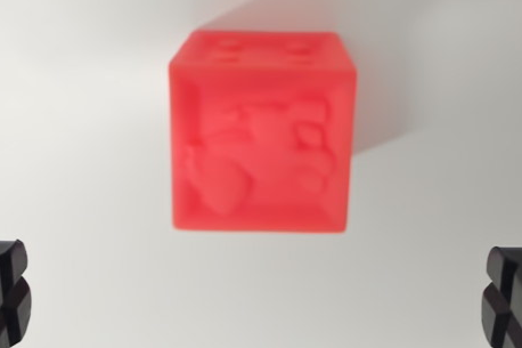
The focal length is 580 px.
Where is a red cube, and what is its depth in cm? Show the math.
Location: (263, 99)
Edges: (172, 129), (351, 132)
Apparent size = sqrt((351 - 172)^2 + (132 - 129)^2) = 179 px
True size: about 5.3 cm
Depth = focal length * true size / apparent size = 580 * 5.3 / 179 = 17.2 cm
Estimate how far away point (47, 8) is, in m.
0.21
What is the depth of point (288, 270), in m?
0.24
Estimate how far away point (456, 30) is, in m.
0.21
